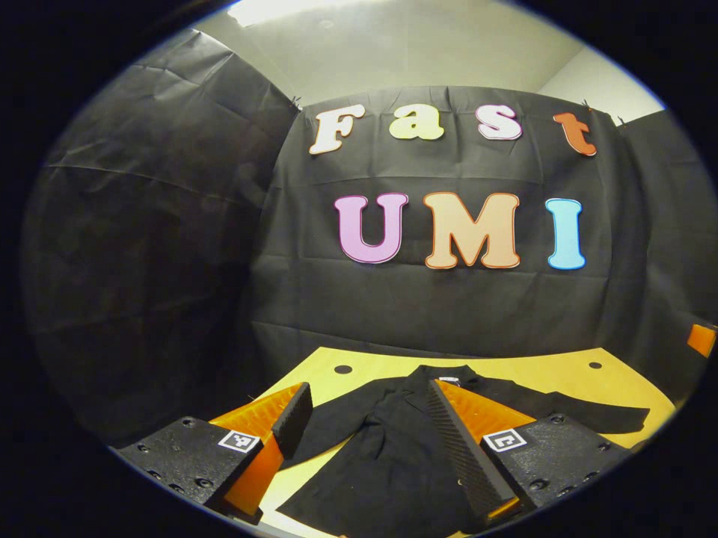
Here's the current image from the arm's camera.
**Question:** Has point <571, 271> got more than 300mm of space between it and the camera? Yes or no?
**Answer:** yes

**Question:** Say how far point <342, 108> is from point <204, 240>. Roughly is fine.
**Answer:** 929mm

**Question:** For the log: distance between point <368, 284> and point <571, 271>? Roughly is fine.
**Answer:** 763mm

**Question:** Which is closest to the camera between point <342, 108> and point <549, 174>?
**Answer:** point <549, 174>

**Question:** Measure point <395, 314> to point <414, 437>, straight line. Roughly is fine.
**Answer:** 559mm

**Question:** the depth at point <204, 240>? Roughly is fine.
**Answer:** 659mm

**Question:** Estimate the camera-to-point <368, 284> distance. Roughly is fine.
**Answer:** 887mm

